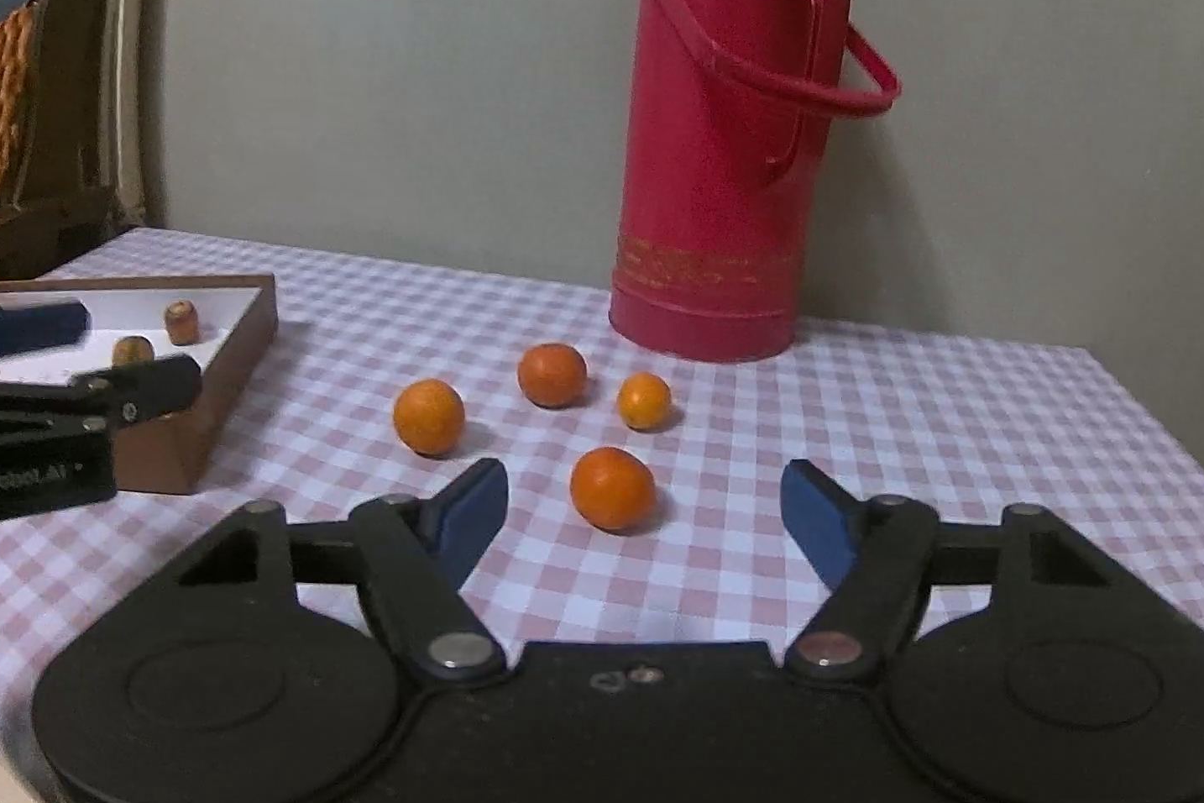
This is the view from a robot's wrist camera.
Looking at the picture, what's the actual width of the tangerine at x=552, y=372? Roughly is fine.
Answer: 4 cm wide.
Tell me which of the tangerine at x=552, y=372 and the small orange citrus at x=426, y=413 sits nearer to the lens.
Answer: That's the small orange citrus.
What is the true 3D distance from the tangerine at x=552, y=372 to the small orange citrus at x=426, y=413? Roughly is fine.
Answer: I get 9 cm.
